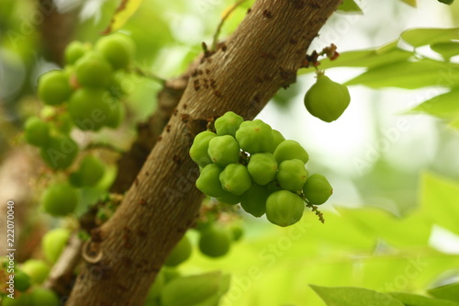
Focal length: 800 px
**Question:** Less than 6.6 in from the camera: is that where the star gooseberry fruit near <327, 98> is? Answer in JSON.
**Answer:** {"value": false}

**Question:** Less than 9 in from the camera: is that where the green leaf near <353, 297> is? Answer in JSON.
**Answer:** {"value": false}

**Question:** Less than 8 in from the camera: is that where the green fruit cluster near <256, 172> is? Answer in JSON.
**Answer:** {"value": false}

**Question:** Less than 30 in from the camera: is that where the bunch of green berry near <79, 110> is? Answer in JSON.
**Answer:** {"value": true}

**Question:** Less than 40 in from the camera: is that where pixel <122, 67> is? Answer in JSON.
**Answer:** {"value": true}

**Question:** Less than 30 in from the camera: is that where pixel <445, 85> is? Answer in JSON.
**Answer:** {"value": true}

